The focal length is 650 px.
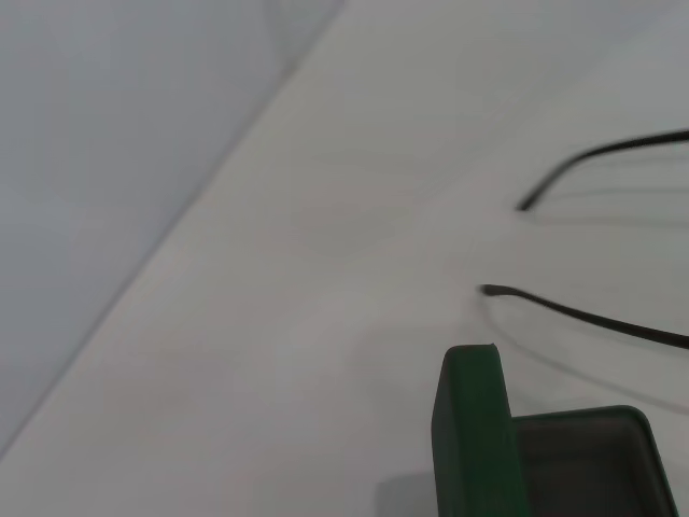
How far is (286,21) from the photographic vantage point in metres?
0.49

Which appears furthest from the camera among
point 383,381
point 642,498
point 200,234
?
point 200,234

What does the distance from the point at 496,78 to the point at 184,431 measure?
0.32 metres

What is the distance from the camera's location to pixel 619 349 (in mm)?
314

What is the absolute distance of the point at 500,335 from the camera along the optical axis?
1.088ft

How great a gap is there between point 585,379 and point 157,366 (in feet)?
0.74

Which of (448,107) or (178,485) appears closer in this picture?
(178,485)

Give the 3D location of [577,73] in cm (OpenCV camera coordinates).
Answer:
(16.3, -12.8, 45.0)

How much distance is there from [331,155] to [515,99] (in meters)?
0.13

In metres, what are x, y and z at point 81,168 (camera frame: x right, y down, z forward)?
(-0.135, -0.049, 0.349)

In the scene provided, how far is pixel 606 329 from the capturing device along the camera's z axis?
32.2cm

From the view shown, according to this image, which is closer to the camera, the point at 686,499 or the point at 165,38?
the point at 686,499

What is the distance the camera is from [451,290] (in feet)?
1.17

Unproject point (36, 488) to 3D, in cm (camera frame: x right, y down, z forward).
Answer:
(-15.4, 11.6, 33.9)

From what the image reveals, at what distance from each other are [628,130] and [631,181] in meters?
0.04

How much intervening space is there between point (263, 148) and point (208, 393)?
19.6 centimetres

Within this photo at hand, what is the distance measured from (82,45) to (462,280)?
0.23 m

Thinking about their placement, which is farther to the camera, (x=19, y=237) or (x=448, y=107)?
(x=448, y=107)

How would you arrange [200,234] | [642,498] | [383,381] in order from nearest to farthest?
1. [642,498]
2. [383,381]
3. [200,234]

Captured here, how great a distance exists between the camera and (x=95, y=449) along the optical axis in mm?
346

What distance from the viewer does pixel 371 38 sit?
0.53m

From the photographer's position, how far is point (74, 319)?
380 millimetres

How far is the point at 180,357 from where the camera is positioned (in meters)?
0.37
